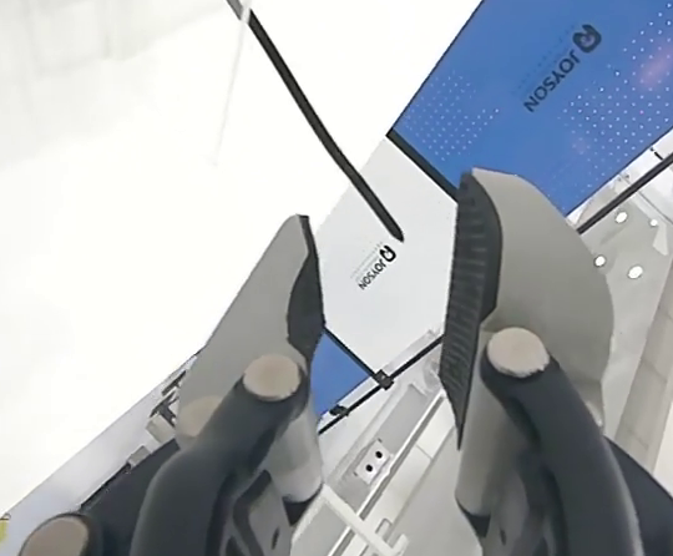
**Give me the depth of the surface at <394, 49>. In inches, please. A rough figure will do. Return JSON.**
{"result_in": 16}

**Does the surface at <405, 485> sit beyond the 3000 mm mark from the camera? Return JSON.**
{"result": true}

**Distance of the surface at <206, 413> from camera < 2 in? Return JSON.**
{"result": false}

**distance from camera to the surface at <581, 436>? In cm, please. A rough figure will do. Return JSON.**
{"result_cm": 7}

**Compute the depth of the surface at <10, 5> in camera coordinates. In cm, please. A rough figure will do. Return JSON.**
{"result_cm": 13}

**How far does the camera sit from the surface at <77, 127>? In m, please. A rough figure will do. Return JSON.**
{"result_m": 0.20}

